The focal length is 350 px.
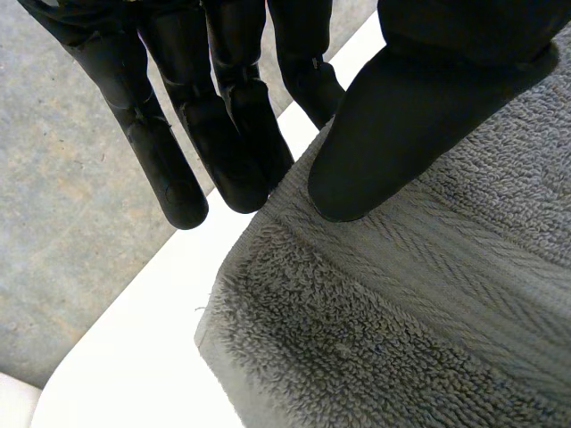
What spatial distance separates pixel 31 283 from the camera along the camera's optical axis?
491 mm

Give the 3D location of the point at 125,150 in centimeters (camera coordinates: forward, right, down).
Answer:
(51.2, -23.6, -9.8)

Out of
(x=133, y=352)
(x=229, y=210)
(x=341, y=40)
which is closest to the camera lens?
(x=133, y=352)

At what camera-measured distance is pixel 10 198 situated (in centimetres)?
46.3

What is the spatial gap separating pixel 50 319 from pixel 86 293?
58 millimetres

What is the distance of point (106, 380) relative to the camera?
391mm

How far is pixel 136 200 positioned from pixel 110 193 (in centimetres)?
3.7

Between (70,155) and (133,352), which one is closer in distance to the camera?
(133,352)

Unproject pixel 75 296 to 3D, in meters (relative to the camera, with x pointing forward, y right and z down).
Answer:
(0.518, -0.315, 0.119)

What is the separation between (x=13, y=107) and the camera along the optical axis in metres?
0.449

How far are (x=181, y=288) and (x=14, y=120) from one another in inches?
12.27

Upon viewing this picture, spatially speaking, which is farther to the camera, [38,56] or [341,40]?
[341,40]

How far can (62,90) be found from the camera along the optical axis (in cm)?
46.7

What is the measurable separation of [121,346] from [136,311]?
0.167 feet

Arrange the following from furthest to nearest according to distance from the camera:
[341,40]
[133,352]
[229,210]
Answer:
[341,40] > [229,210] > [133,352]

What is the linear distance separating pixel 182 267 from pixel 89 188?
187 mm

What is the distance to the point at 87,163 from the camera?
1.624 ft

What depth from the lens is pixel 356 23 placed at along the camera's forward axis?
0.635m

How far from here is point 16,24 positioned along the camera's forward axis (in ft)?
1.429

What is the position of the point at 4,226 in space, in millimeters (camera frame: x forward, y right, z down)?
(466, -379, 13)

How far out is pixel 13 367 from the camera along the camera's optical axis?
501 millimetres

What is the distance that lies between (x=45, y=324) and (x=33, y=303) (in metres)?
0.036

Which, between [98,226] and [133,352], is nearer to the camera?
[133,352]
